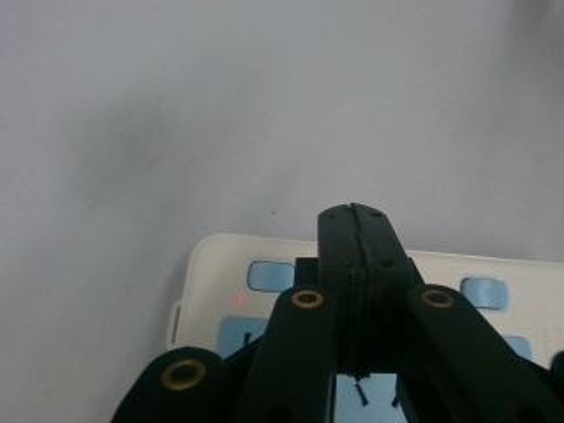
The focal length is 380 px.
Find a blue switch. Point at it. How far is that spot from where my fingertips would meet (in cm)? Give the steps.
Where the fingertips would meet: pixel (346, 237), depth ≈ 11.4 cm
Blue switch: pixel (483, 289), depth ≈ 15.2 cm
Ahead = object depth - fingertip depth = 15.2 - 11.4 = 3.8 cm
Right of the fingertips ≈ 5.8 cm
Down from the fingertips ≈ 2.4 cm
Straight-line distance = √(ahead² + right² + down²) = √(3.8² + 5.8² + 2.4²) = 7.3 cm
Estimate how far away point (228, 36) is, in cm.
22.1
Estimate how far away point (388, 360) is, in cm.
7.8
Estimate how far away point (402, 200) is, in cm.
19.6
